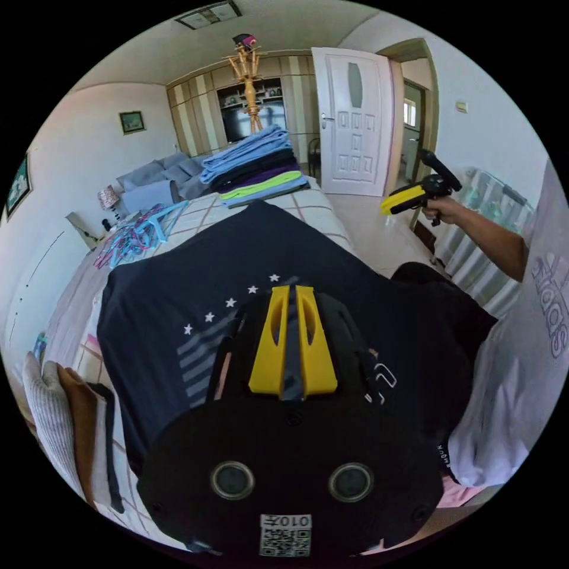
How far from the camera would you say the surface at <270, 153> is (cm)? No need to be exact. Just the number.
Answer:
57
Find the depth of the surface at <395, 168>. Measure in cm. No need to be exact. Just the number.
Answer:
178
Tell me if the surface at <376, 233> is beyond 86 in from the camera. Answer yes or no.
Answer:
no
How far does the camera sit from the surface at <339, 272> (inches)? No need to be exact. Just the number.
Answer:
15
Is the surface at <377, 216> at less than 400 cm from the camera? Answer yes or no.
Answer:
yes
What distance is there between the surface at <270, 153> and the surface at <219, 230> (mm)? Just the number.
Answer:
408
